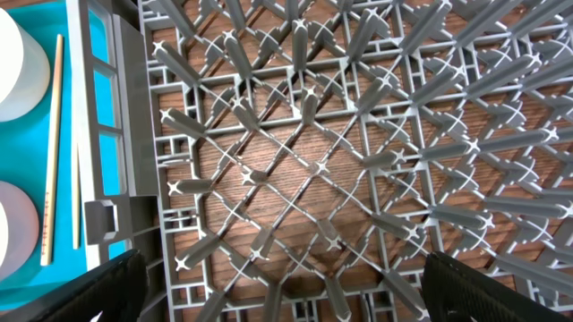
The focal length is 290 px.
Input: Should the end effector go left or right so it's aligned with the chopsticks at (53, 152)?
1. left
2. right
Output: 1. left
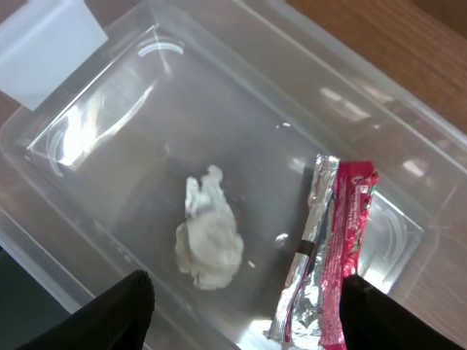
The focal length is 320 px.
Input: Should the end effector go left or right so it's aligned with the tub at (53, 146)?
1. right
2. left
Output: 2. left
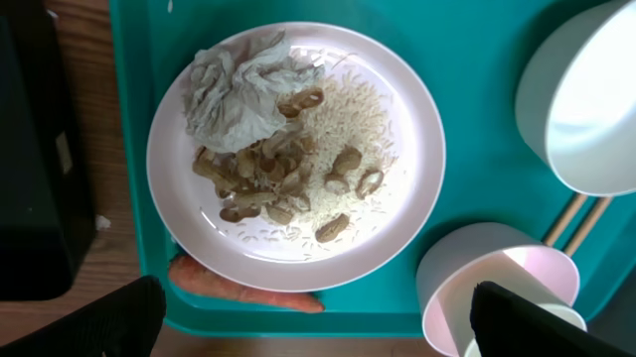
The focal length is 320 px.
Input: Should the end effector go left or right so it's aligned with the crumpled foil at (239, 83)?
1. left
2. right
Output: 1. left
